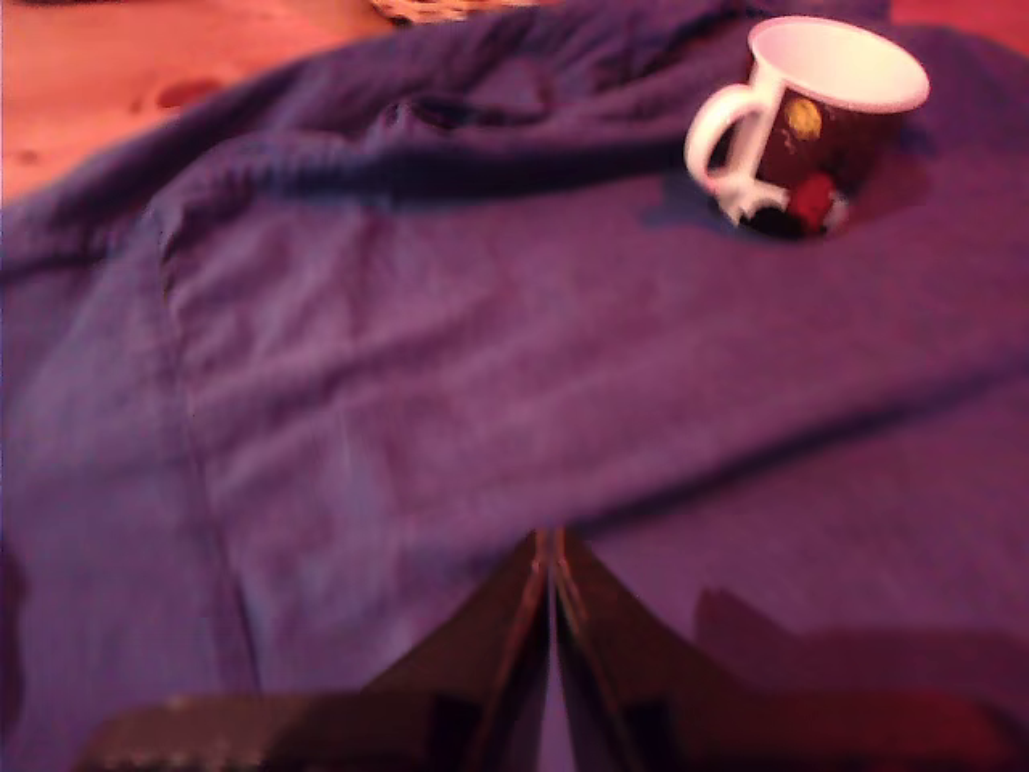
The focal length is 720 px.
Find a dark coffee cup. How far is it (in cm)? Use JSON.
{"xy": [827, 97], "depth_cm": 31.3}
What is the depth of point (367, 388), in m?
0.273
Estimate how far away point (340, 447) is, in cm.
25.3
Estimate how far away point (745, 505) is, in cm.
25.9
